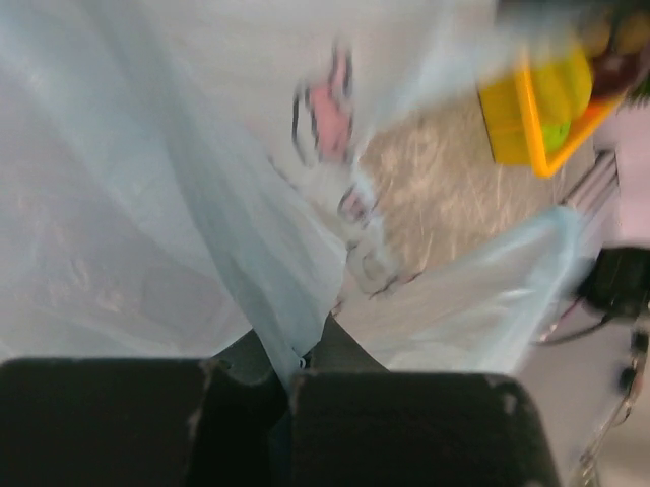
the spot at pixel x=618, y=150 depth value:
66.7 centimetres
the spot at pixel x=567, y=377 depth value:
67.1 centimetres
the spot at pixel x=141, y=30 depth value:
22.9 centimetres
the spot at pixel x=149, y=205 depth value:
24.7 centimetres
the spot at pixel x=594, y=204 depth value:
64.4 centimetres
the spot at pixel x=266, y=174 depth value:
28.1 centimetres
